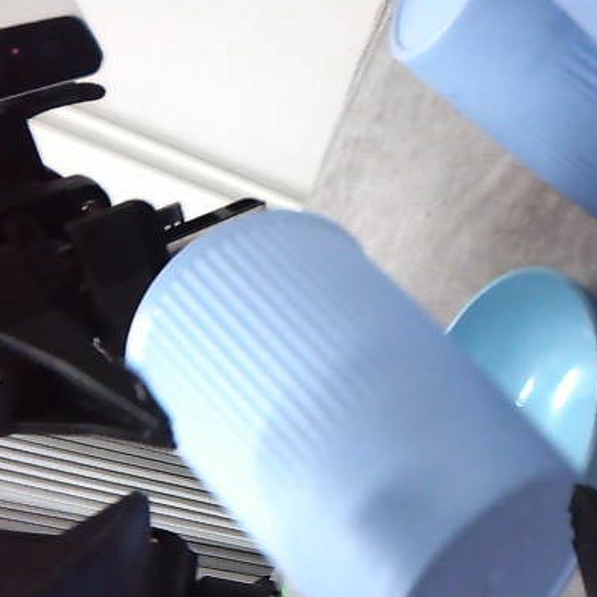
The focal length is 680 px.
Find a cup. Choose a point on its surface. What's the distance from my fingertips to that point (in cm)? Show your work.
Where the fingertips would meet: at (366, 511), depth: about 12.3 cm
Cup: at (335, 442), depth: about 14.5 cm
Ahead = object depth - fingertip depth = 14.5 - 12.3 = 2.2 cm
Right of the fingertips: about -0.6 cm
Down from the fingertips: about -0.9 cm
Straight-line distance = sqrt(ahead^2 + right^2 + down^2) = sqrt(2.2^2 + (-0.6)^2 + (-0.9)^2) = 2.5 cm
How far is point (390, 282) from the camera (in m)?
0.176
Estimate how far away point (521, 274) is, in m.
0.273
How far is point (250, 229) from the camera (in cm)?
17.3
